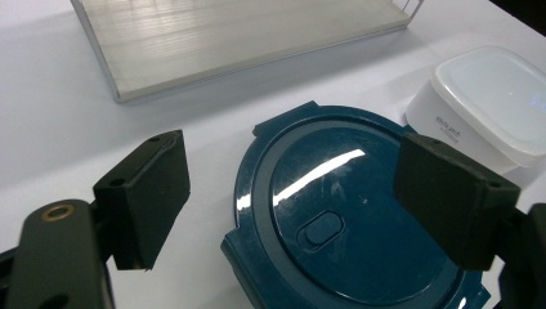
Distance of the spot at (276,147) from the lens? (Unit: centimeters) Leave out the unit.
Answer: 17.6
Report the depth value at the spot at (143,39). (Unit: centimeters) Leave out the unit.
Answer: 28.5
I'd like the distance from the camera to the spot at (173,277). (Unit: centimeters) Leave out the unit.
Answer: 18.8
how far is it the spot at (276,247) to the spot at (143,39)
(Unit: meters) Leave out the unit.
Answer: 0.257
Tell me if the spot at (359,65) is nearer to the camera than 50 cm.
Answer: yes
